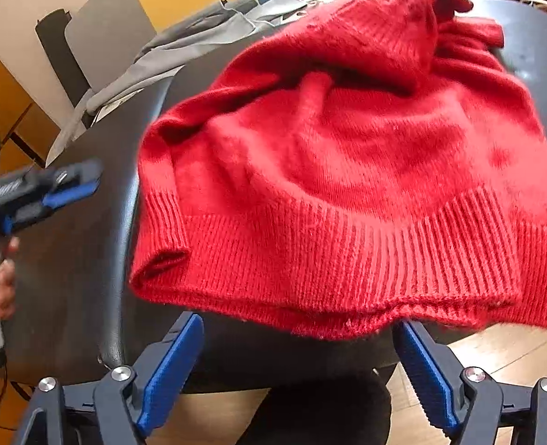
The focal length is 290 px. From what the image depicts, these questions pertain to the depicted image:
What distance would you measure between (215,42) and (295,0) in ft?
0.92

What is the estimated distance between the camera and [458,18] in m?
0.22

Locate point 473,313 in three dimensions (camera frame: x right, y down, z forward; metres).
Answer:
(0.088, 0.040, 0.099)

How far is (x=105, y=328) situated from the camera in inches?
8.83

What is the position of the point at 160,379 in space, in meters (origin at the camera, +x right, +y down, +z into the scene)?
(-0.036, 0.048, 0.075)

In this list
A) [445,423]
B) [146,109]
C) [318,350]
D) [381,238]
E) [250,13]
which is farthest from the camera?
[250,13]

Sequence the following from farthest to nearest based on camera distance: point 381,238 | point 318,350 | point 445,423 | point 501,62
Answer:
point 501,62 > point 318,350 > point 381,238 > point 445,423

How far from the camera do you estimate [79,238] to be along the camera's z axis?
0.32 m

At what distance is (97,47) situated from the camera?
822 millimetres

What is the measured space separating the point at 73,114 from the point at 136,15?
1.436 ft

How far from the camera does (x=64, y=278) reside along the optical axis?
29.2cm

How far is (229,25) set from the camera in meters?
0.76

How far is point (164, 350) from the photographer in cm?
8.7

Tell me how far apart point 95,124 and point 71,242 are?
0.40 metres

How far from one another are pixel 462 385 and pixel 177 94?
52.2cm

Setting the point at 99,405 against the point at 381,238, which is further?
the point at 381,238

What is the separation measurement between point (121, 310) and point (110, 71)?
110.5 cm

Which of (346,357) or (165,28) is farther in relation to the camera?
(165,28)

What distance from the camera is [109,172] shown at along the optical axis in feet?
1.25

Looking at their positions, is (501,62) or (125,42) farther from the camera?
(125,42)

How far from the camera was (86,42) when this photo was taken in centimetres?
79.9

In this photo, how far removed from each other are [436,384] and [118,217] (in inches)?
13.30

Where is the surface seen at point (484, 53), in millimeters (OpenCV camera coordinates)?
(215, -182, 198)
